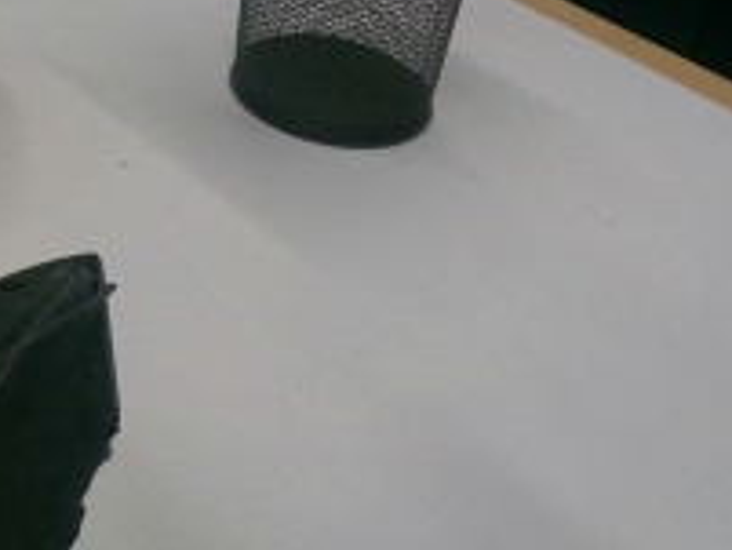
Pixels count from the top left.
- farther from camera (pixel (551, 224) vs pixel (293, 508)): Pixel (551, 224).
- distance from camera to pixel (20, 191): 24 cm.
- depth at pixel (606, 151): 34 cm.
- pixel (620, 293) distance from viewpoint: 26 cm.
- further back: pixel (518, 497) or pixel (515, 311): Pixel (515, 311).
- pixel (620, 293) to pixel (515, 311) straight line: 4 cm.
